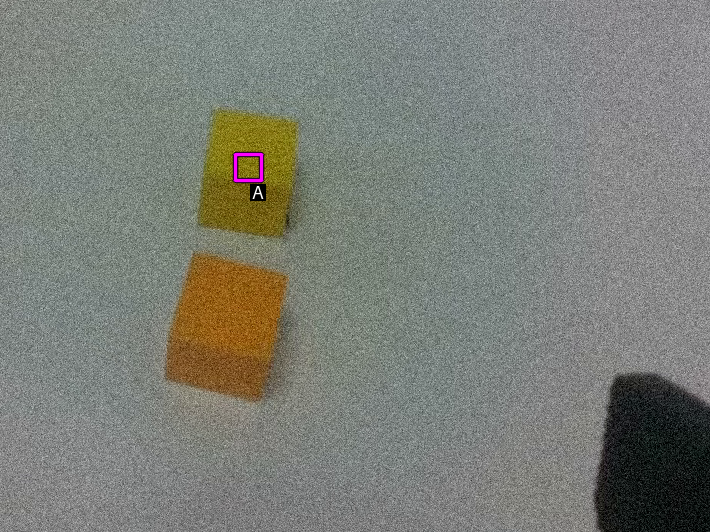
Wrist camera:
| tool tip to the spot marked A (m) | 0.295 |
